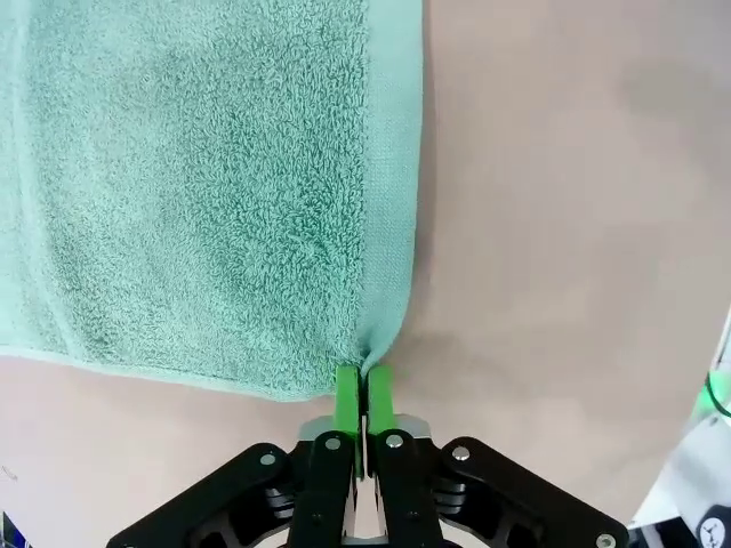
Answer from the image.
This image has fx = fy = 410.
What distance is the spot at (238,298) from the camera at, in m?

Roughly 0.153 m

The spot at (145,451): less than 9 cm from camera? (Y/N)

N

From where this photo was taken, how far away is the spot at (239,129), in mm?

Roughly 130 mm

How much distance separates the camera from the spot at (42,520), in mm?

Roughly 266 mm

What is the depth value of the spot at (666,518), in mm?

Roughly 365 mm

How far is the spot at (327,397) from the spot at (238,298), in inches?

Roughly 2.2 in

